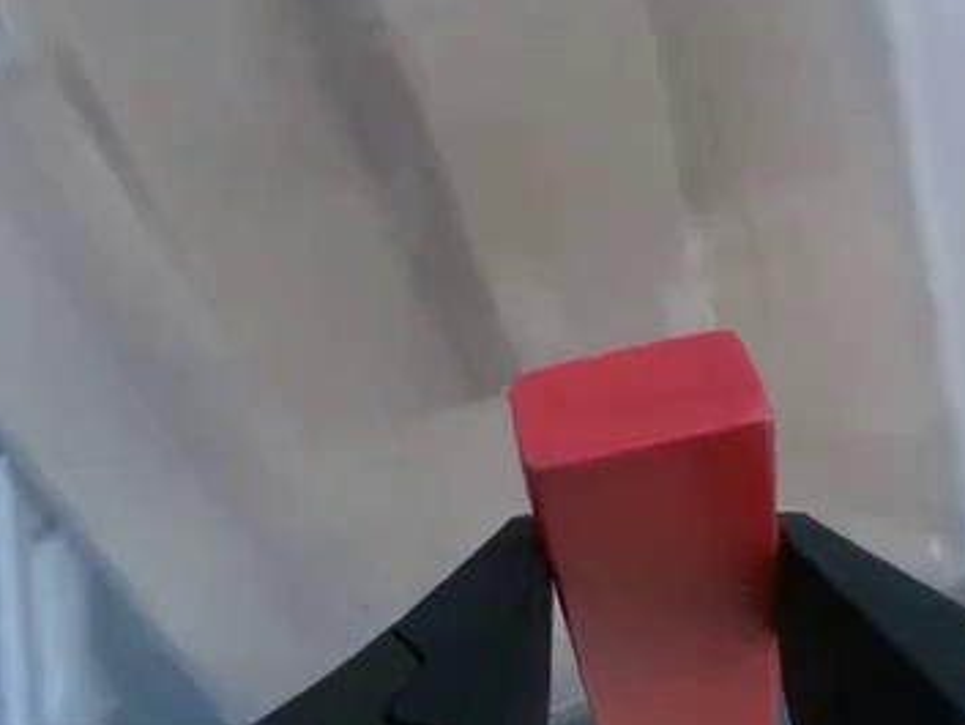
### Are my finger tips less than 3 cm off from the red block? Write 1 for yes and 0 for no.
1

